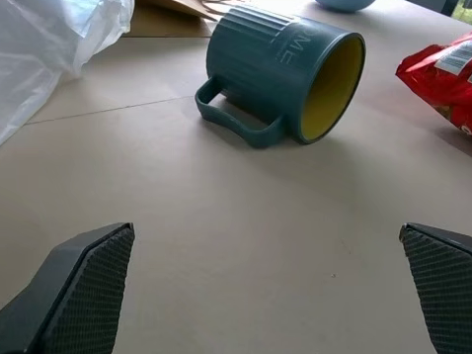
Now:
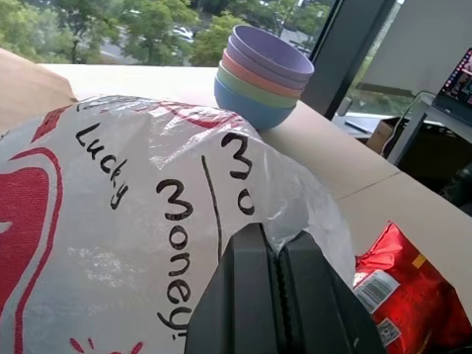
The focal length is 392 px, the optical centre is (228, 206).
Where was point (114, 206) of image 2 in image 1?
out of view
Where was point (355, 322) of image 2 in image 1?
on the gripper
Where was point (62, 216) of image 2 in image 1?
out of view
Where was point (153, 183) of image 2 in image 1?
out of view
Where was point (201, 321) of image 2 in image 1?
on the gripper
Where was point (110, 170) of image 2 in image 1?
out of view
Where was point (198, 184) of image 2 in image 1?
out of view
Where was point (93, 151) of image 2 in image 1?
out of view
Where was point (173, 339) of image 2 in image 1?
out of view
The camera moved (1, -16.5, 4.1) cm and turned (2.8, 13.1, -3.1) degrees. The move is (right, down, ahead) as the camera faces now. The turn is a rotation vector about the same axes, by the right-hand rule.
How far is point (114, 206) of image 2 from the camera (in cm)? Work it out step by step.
In image 1: out of view, so can't triangulate
Depth by eye ≈ 13.0 cm
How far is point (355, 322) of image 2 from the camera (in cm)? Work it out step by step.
In image 1: it moves with the camera, so can't triangulate
Depth by eye ≈ 6.5 cm
